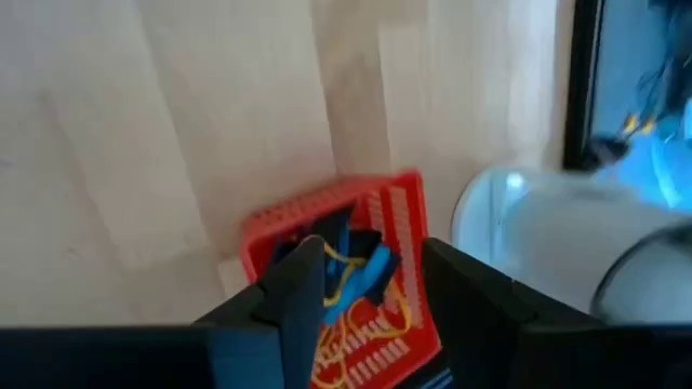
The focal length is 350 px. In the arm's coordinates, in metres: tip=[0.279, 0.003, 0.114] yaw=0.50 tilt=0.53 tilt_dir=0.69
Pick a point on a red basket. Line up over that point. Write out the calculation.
Red basket: at (383, 360)
Spot straight below the gripper: (257, 174)
Offset right in the image: about 0.077 m
Offset up in the image: about -0.145 m
Image right, in the arm's axes = (cos(yaw), sin(yaw)) = (cos(0.50), sin(0.50)) = (0.878, 0.479)
Image up, in the arm's axes = (-sin(yaw), cos(yaw)) = (-0.479, 0.878)
Move = offset right * image right + offset up * image up = 0.077 * (0.878, 0.479) + (-0.145) * (-0.479, 0.878) = (0.137, -0.090) m
New position = tip + move = (0.279, 0.003) + (0.137, -0.090) = (0.416, -0.087) m
Distance to move = sqrt(0.137^2 + (-0.090)^2) = 0.164 m
Lined up before the move (within 0.02 m)? 0.164 >= 0.02, so no
